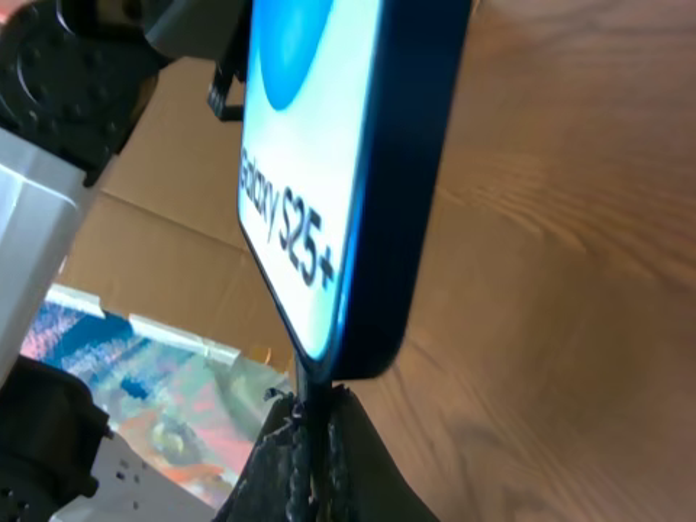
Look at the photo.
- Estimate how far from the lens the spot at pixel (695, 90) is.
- approx. 419 millimeters
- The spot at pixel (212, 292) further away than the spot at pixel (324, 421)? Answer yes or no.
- yes
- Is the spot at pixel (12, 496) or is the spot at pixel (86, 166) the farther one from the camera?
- the spot at pixel (12, 496)
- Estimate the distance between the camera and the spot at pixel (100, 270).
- approx. 853 millimeters
